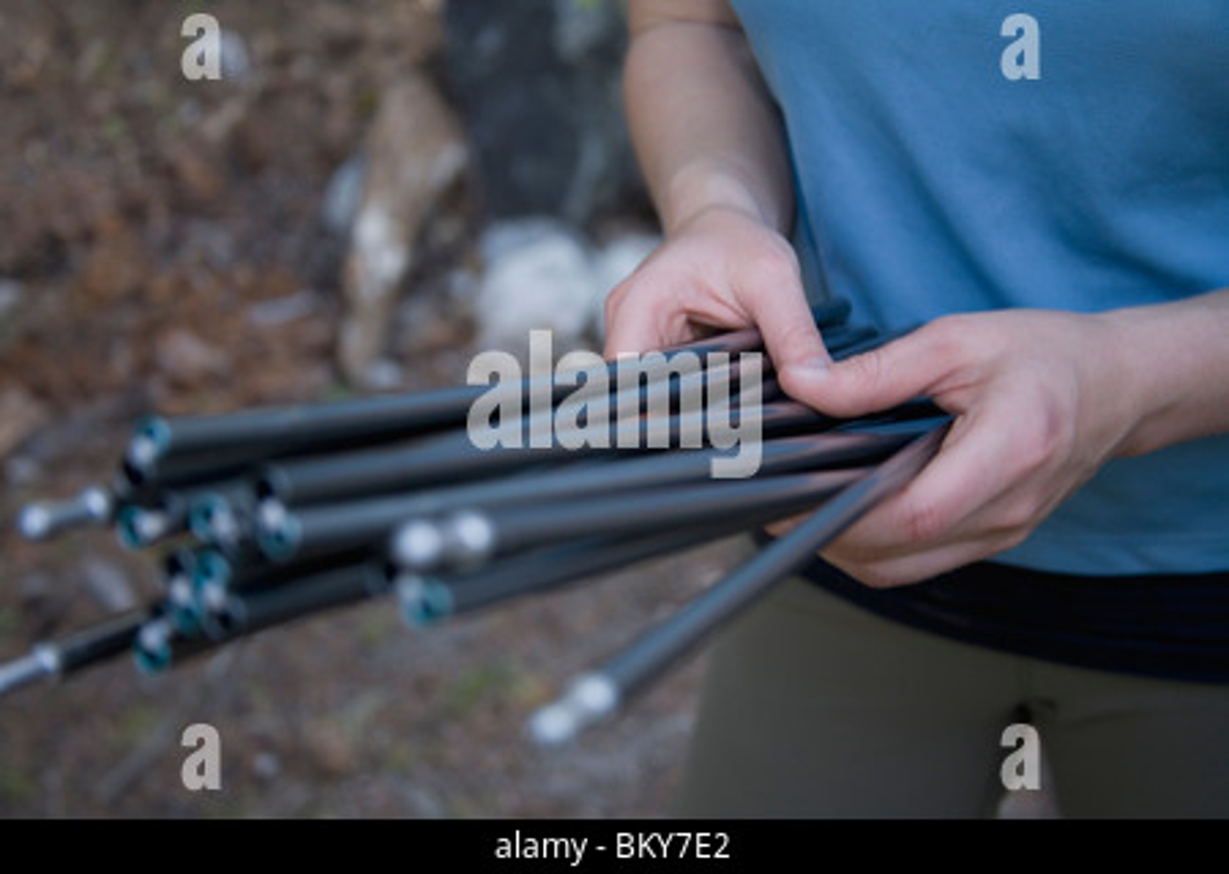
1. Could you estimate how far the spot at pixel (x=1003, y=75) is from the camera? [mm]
926
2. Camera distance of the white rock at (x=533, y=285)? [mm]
2266
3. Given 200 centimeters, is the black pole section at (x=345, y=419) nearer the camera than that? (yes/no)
Yes.
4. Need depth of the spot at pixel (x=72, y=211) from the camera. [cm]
219.6
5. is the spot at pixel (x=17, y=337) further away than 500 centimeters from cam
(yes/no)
No.
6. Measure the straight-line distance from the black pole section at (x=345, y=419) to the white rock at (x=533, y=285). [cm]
150.9
